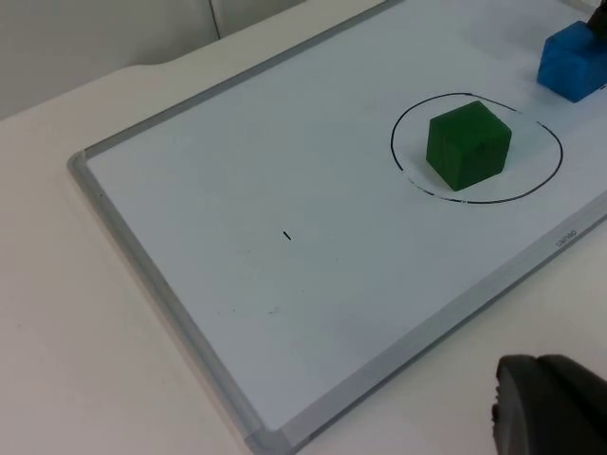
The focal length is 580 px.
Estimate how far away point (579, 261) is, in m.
0.460
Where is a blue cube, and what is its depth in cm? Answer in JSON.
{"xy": [574, 57], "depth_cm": 55.3}
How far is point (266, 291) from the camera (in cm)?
47.0
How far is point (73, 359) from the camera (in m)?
0.452
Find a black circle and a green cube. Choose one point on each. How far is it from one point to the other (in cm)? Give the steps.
Black circle: at (456, 94), depth ≈ 60.4 cm
Green cube: at (469, 139), depth ≈ 48.6 cm
Gap across the image ≈ 7.0 cm
Depth gap = 60.4 - 48.6 = 11.8 cm
Distance = √(gap across the image² + depth gap²) = √(7.0² + 11.8²) = 13.7 cm
